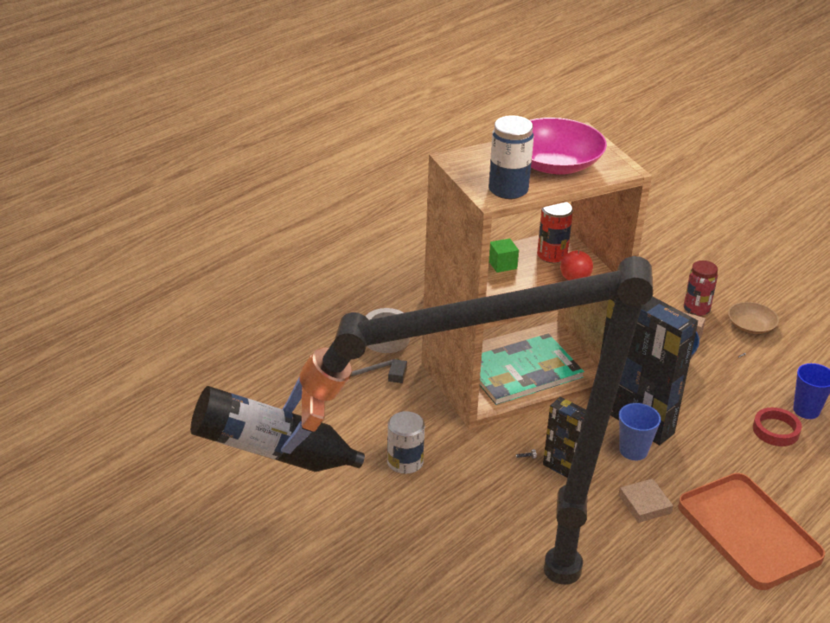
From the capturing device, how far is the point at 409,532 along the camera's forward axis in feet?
7.47

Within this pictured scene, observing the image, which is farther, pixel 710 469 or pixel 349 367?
pixel 710 469

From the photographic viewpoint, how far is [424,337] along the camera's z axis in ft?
8.65

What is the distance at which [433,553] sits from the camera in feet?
7.34

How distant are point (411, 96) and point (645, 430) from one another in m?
1.73

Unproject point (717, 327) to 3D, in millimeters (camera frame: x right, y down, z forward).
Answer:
(720, 38, 2828)

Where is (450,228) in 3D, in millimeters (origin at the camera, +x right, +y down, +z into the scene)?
(71, -164, 2358)

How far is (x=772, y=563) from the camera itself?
2.23 meters

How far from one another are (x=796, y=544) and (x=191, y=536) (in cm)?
115.5

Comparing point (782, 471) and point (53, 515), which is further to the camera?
point (782, 471)

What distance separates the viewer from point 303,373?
1.99 m

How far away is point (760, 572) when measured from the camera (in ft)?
7.26

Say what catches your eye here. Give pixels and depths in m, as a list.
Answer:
- book (526,369): 2.630 m
- box (645,500): 2.329 m

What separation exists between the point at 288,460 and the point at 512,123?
2.416 feet

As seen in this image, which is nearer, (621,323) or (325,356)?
(621,323)

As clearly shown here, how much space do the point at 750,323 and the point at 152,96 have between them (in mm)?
1980

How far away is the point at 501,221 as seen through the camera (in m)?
3.18

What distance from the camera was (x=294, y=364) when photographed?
267.6 centimetres
